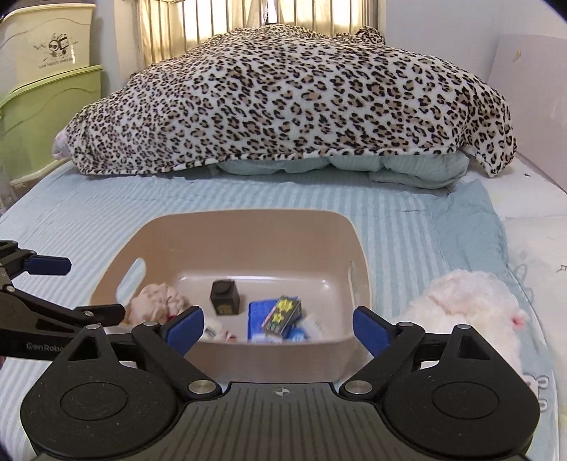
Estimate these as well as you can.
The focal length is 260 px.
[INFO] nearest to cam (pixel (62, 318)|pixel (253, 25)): pixel (62, 318)
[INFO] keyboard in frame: false
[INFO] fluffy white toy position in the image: (471, 304)
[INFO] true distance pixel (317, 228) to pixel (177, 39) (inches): 82.2
